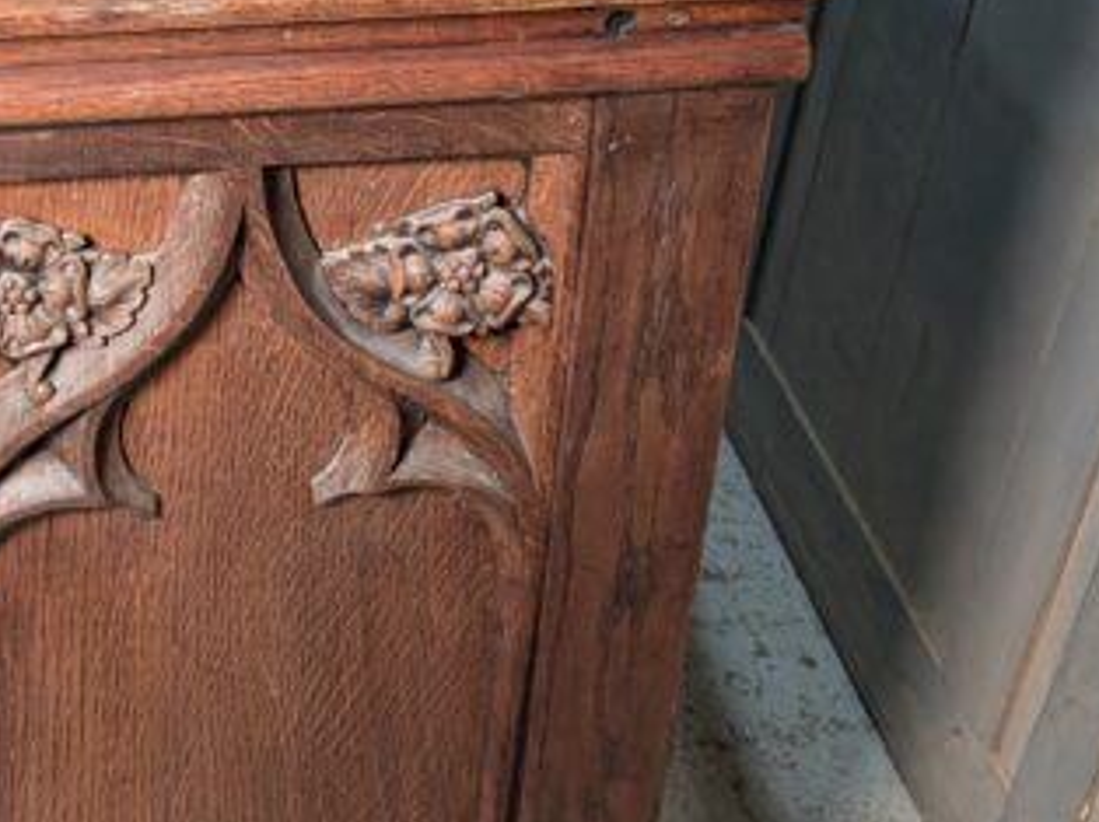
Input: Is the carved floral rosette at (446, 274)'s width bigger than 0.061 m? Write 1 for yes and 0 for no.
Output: 1
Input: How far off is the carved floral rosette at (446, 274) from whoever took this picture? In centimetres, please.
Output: 153.6 cm
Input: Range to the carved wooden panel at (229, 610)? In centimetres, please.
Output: 164.4 cm
